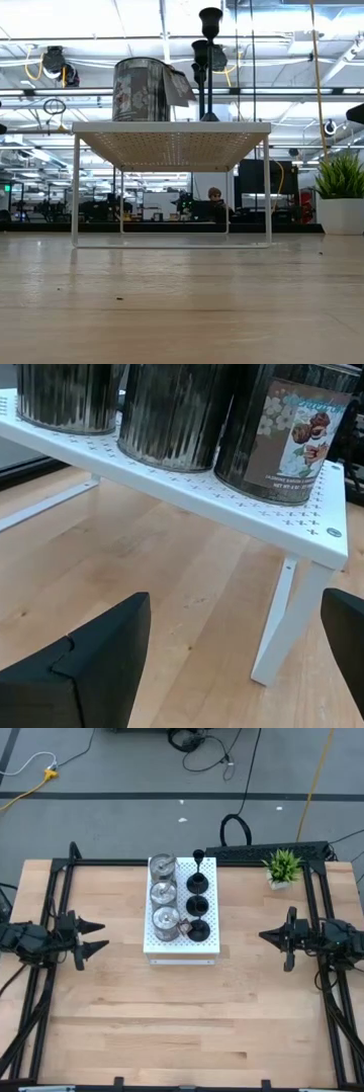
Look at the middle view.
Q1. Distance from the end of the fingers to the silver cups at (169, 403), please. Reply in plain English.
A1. The Euclidean distance from the gripper fingertips to the silver cups at (169, 403) is 151 mm.

